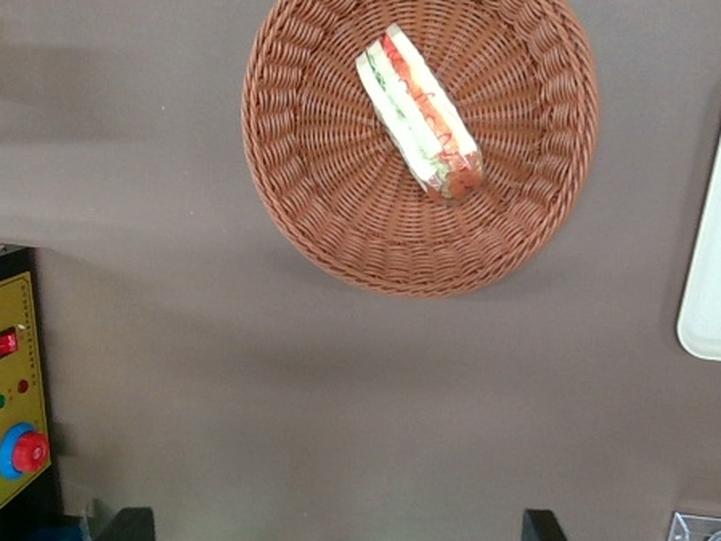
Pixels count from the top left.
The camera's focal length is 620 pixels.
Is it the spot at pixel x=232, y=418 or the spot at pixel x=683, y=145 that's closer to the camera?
The spot at pixel x=683, y=145
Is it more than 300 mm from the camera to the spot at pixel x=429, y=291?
Yes
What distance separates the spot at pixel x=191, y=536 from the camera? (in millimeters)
727 mm
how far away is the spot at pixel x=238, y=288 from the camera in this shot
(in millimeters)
638 mm
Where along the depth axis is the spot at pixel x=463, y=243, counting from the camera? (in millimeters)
573 mm
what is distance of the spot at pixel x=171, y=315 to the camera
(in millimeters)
657 mm
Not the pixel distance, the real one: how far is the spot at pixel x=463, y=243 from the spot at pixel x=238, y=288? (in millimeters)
231 mm
